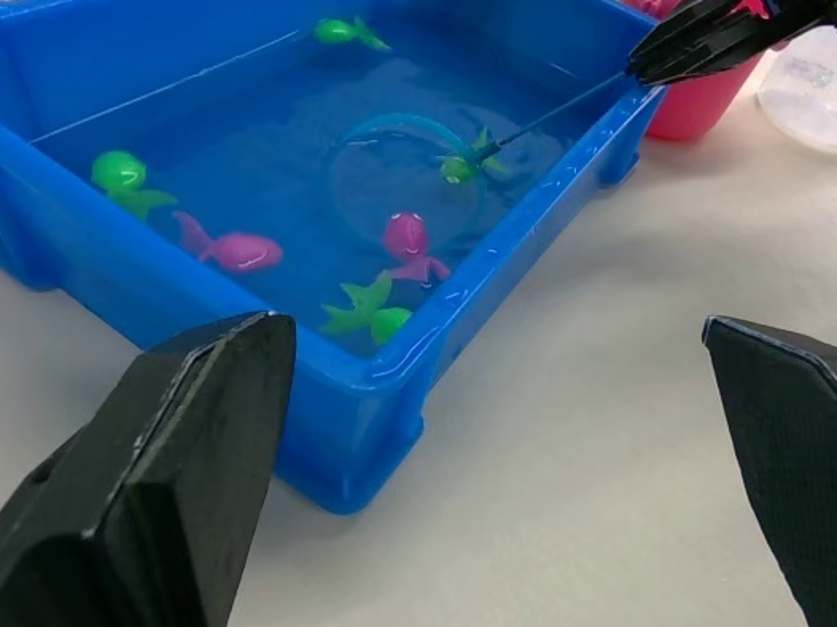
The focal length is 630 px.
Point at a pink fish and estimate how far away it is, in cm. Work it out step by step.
Pixel: (241, 252)
Edges: (182, 234), (278, 263)
Span in pixels = sqrt((278 - 182)^2 + (263 - 234)^2) = 100 px
Real span: about 3.6 cm
Depth = focal length * real span / span in pixels = 630 * 3.6 / 100 = 22.7 cm
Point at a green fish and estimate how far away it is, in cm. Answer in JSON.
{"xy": [333, 32], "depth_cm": 34.3}
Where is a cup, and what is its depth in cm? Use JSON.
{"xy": [813, 101], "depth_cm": 42.5}
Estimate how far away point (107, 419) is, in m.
0.063
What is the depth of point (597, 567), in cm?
20.5
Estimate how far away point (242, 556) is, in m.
0.076
